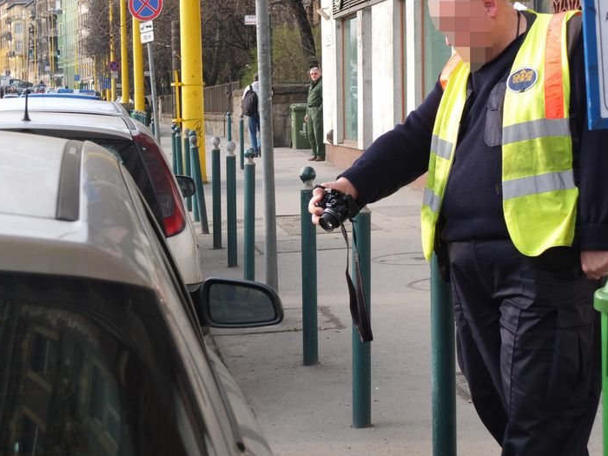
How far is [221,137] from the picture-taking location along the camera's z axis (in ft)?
117

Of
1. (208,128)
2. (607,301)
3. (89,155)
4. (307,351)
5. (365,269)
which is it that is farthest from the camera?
(208,128)

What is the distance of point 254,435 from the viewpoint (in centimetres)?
231

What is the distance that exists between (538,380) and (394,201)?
11732 mm

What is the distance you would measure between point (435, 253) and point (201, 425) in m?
2.23

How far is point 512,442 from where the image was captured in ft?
11.5

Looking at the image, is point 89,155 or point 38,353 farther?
point 89,155

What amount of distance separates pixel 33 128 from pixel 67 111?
84 cm

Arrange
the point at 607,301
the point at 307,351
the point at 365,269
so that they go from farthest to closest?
the point at 307,351, the point at 365,269, the point at 607,301

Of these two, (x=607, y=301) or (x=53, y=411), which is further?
(x=607, y=301)

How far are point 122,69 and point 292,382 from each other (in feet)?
127

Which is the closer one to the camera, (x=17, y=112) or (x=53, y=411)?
(x=53, y=411)

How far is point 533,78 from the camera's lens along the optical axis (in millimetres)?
3379

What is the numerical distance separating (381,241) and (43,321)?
9853mm

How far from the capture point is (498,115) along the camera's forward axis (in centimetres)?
345

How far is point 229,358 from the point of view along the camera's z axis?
6852mm

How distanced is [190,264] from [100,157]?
3841 millimetres

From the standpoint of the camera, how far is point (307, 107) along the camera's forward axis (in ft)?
76.2

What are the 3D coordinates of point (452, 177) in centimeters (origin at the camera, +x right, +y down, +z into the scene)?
(47, -16, 359)

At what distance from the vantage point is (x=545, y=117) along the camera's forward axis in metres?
3.33

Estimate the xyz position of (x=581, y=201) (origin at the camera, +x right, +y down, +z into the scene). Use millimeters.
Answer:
(800, -75, 3291)

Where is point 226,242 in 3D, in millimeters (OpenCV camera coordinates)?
(-789, 150, 11669)

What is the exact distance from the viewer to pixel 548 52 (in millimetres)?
3379
